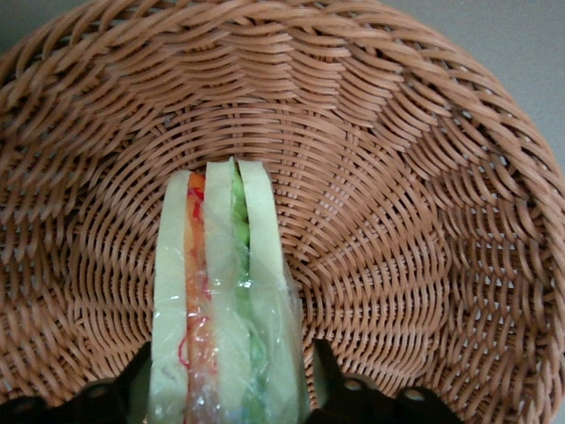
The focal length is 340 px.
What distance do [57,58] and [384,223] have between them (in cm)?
15.5

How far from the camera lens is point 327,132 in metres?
0.17

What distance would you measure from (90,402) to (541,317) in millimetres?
179

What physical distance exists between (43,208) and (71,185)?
0.02 metres

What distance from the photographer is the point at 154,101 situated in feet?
0.51

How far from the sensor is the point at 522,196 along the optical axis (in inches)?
5.43

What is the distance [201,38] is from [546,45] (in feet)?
0.53

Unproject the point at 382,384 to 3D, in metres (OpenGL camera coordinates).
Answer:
(0.058, -0.100, -0.202)

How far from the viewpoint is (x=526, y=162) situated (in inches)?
5.06

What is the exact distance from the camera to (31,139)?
0.14 meters

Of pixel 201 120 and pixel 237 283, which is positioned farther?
pixel 201 120

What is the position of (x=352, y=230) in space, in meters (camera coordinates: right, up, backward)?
(0.035, -0.008, -0.177)

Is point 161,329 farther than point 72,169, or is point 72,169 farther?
point 72,169

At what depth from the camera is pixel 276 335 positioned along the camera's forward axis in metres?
0.12

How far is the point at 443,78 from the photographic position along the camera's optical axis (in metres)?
0.12

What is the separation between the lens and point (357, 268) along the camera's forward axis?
18.2 cm

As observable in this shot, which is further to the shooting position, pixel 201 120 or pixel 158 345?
pixel 201 120
